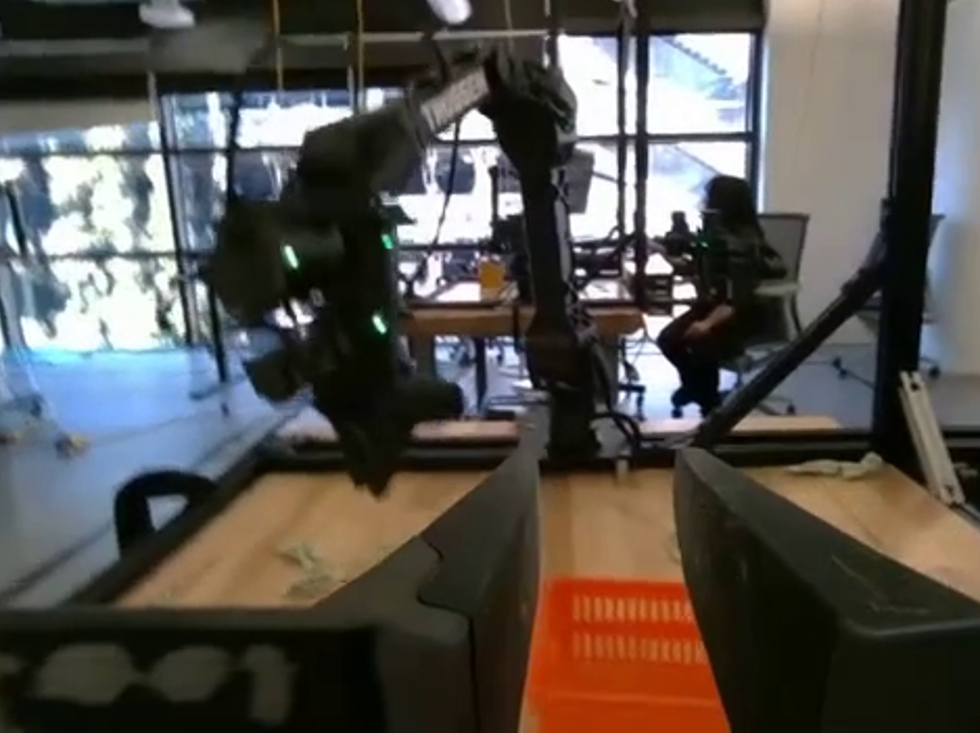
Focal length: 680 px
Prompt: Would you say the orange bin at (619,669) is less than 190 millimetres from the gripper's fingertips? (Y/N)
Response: N

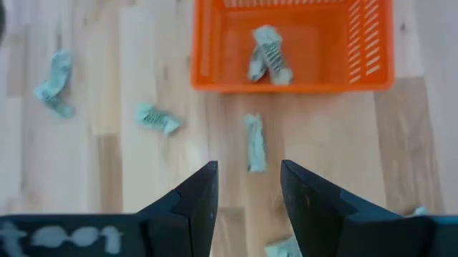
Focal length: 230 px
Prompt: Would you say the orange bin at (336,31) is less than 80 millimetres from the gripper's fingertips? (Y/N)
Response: N

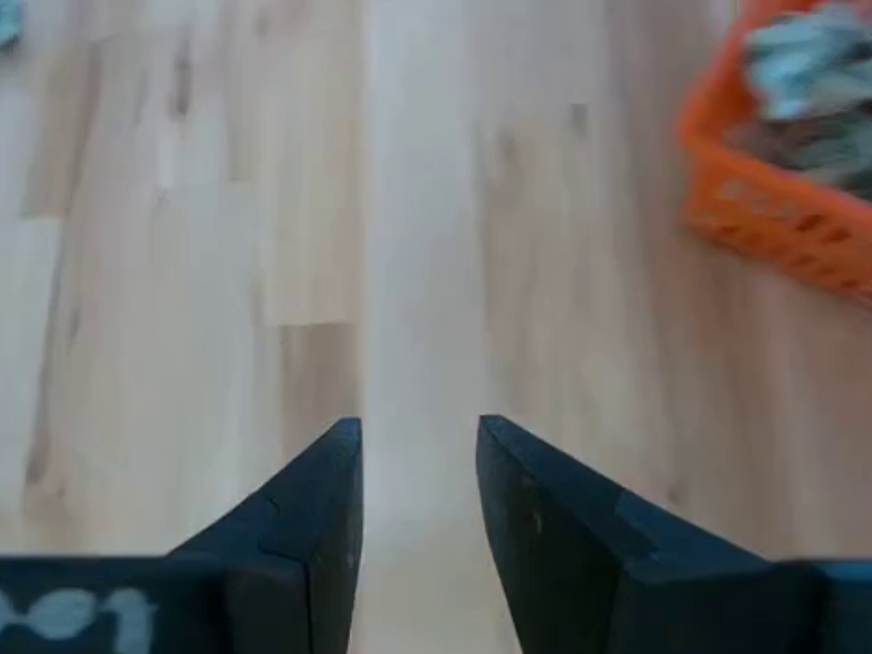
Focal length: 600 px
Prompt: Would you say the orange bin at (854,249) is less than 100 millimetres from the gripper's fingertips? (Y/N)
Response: N

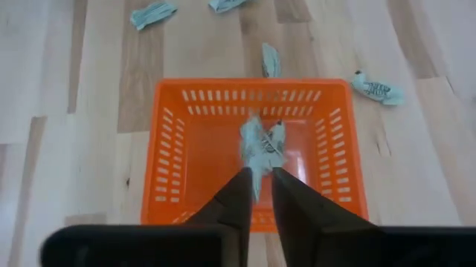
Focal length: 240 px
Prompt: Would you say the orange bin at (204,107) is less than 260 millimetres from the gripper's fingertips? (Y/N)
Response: Y

